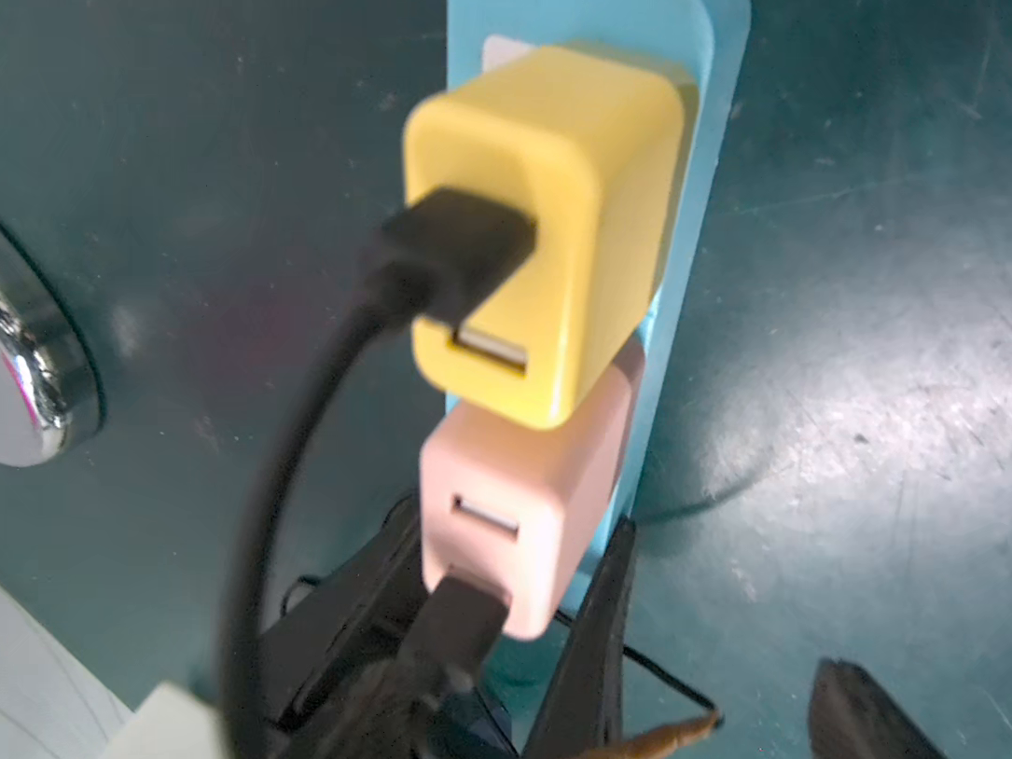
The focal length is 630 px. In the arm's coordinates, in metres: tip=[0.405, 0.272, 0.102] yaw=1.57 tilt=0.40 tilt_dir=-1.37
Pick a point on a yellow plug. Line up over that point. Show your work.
Yellow plug: pixel (544, 224)
Where the gripper would land: (714, 386)
Error right in the picture: about -0.017 m
Error up in the picture: about 0.061 m
Picture right, in the arm's axes = (cos(yaw), sin(yaw)) = (cos(1.57), sin(1.57)) = (0.001, 1.000)
Picture up, in the arm's axes = (-sin(yaw), cos(yaw)) = (-1.000, 0.001)
Move = error right * picture right + error up * picture up = -0.017 * (0.001, 1.000) + 0.061 * (-1.000, 0.001) = (-0.061, -0.017) m
New position = tip + move = (0.405, 0.272) + (-0.061, -0.017) = (0.344, 0.255) m
Distance to move = sqrt((-0.061)^2 + (-0.017)^2) = 0.063 m
Lined up before moving (within 0.02 m)? 0.063 >= 0.02, so no
